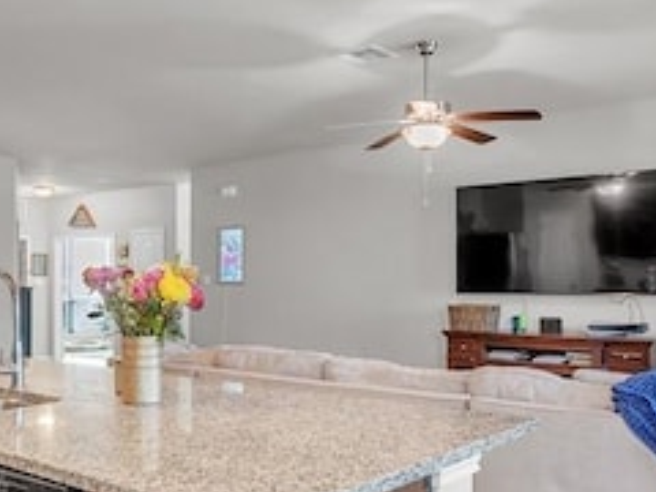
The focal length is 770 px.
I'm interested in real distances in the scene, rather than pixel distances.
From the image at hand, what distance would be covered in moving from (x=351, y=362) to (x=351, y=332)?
14.2 feet

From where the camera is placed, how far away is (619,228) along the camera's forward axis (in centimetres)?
646

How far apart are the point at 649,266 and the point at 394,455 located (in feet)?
17.4

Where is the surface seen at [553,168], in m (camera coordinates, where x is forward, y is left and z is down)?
(6.83, -1.78, -0.60)

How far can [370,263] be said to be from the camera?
303 inches

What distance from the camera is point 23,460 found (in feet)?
4.81

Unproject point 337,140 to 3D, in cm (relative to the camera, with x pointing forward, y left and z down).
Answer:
(774, -3, -99)

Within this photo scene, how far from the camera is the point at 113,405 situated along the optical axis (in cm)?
218

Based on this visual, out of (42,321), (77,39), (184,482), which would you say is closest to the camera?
(184,482)

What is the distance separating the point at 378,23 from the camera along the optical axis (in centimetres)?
446

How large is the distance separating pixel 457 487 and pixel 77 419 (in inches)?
37.8

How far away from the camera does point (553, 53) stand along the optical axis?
516cm

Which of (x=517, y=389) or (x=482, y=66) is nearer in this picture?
(x=517, y=389)

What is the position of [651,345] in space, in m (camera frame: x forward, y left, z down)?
(6.06, -2.30, 0.76)

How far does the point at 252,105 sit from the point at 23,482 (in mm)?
5001

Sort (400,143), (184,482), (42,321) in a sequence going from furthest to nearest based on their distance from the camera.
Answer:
(42,321) → (400,143) → (184,482)

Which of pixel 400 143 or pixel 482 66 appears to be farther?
pixel 400 143

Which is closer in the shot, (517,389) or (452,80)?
(517,389)

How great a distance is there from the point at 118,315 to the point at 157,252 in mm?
8679

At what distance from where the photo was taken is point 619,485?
9.45 ft

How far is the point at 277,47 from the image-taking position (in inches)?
190

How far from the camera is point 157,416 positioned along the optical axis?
6.56ft

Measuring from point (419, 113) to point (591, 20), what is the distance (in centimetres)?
100
